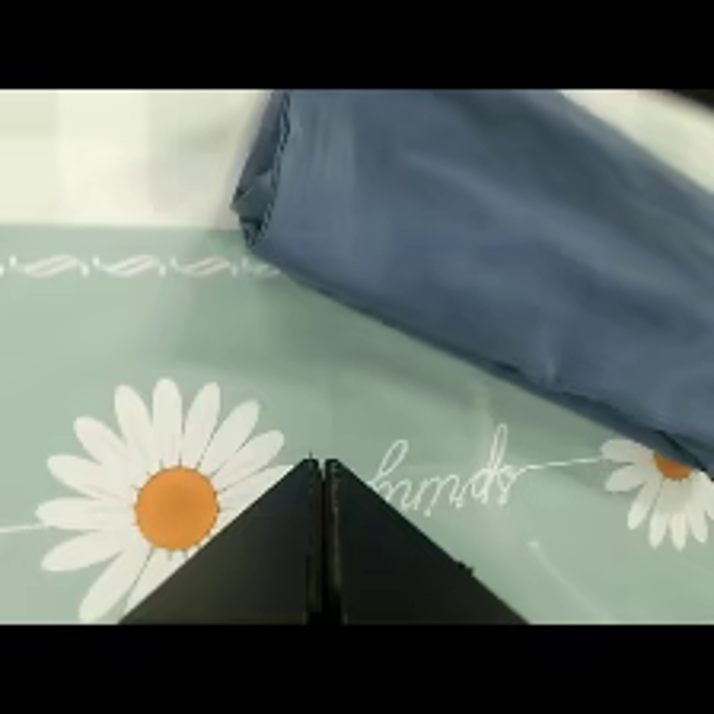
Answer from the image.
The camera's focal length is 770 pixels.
### The spot at pixel 183,298 vs the spot at pixel 661,307, which is nearer the lens?
The spot at pixel 183,298

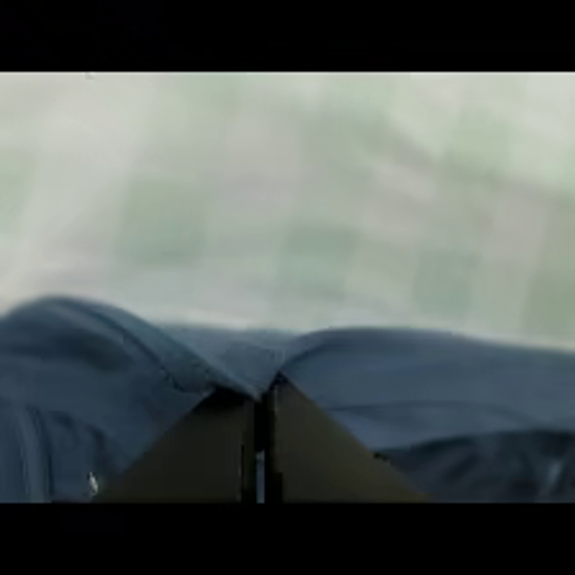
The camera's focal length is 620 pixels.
### The spot at pixel 519,265 vs the spot at pixel 106,265, which is nearer the lens?
The spot at pixel 106,265

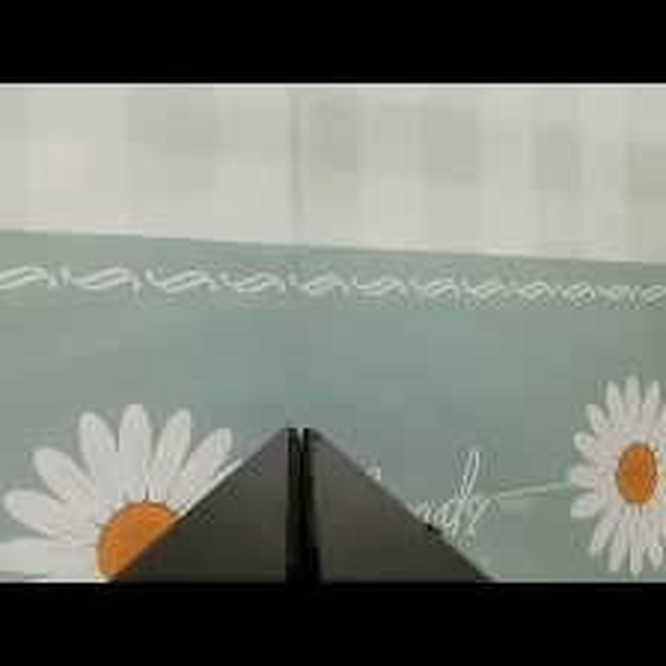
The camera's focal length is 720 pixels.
### The spot at pixel 141,233 vs the spot at pixel 420,474, which is nearer the lens?
The spot at pixel 141,233

